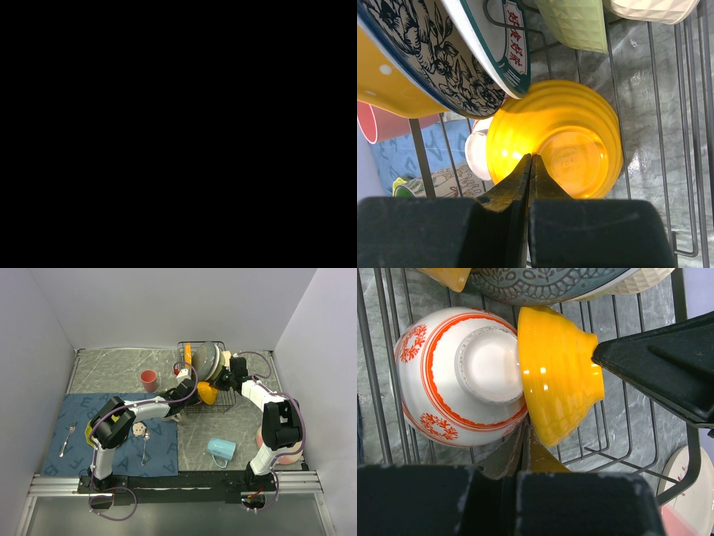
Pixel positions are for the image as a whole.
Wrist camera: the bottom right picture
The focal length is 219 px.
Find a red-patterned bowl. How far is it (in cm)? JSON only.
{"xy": [441, 379], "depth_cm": 12.5}
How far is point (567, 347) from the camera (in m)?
0.147
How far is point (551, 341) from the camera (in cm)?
14.4
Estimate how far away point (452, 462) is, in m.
0.199
